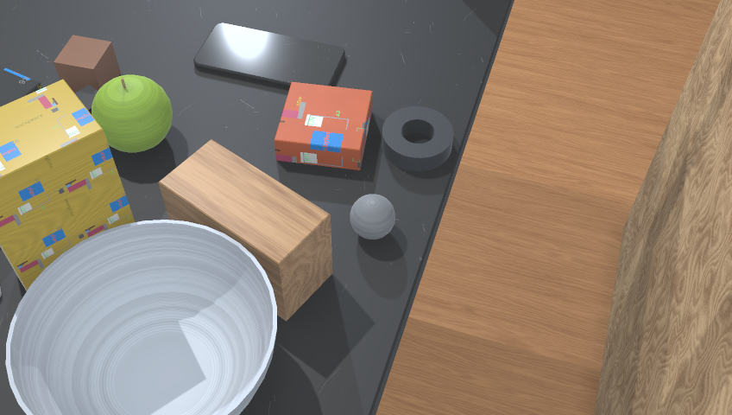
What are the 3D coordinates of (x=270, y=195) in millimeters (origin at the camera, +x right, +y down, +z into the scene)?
(-75, -9, 645)

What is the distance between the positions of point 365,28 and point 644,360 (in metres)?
0.611

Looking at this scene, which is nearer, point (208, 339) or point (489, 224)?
point (208, 339)

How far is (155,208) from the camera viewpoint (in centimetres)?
74.2

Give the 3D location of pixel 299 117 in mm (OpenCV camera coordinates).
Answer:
(-64, -86, 775)

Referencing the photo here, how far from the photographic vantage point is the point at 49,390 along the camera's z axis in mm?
591

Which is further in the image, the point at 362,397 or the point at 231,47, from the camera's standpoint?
the point at 231,47

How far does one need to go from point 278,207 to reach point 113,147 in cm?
21.4

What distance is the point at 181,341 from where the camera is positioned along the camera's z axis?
653mm

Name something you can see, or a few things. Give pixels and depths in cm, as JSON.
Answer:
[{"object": "box", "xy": [324, 125], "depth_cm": 76.9}, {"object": "bowl", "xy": [144, 326], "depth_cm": 65.9}]

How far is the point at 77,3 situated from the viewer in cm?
92.4

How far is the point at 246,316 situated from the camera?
638mm

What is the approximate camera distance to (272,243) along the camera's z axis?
2.023 ft

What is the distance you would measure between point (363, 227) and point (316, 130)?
4.75 inches

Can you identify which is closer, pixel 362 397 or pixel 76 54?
pixel 362 397

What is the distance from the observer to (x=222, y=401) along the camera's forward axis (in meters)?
0.614

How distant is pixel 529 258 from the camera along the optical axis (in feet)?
5.498
